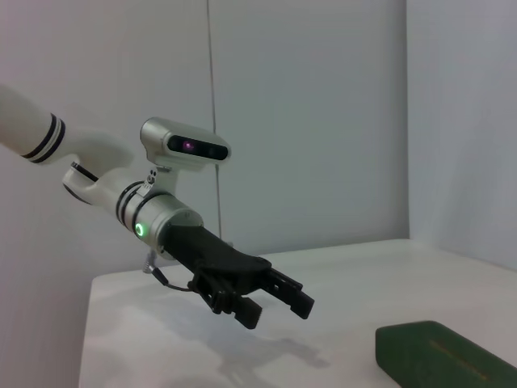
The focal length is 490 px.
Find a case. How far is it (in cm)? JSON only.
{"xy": [444, 359], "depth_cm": 38.7}
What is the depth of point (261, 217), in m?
0.897
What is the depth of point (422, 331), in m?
0.435
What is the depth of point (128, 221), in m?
0.502
